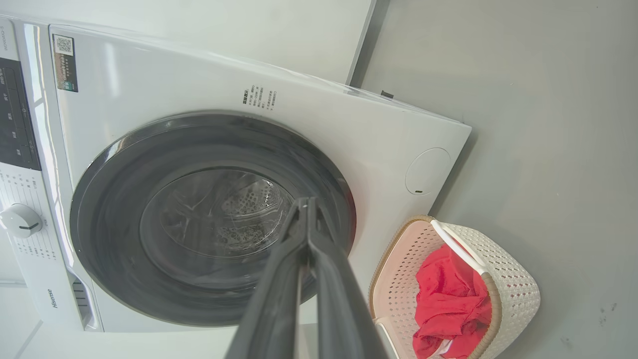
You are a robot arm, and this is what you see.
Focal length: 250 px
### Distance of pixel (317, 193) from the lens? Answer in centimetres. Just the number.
43.2

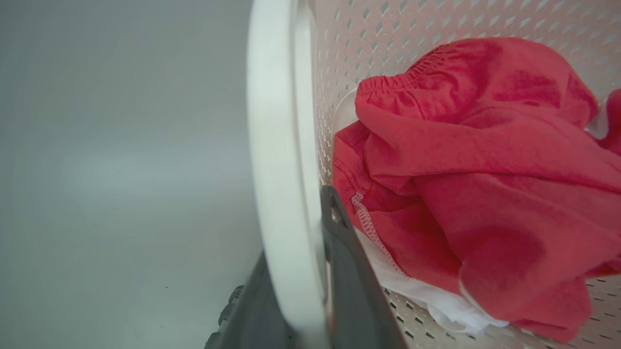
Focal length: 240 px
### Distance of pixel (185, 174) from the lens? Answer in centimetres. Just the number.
31.9

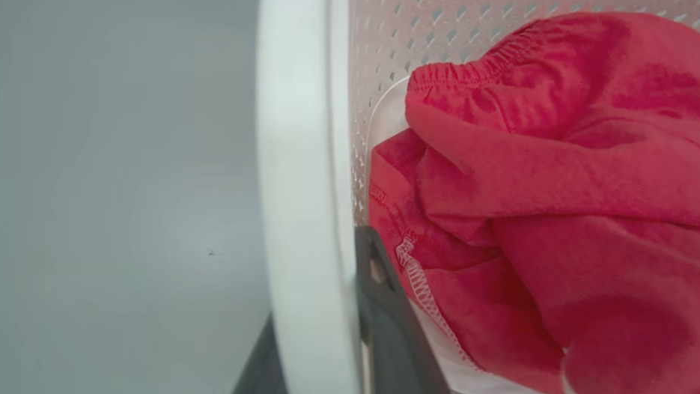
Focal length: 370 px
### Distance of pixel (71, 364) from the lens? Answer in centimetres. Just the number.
19.9

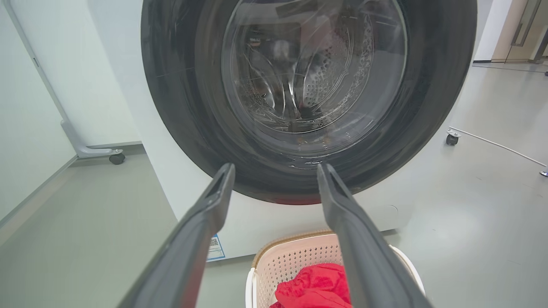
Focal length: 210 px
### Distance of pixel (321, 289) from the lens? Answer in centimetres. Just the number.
42.9

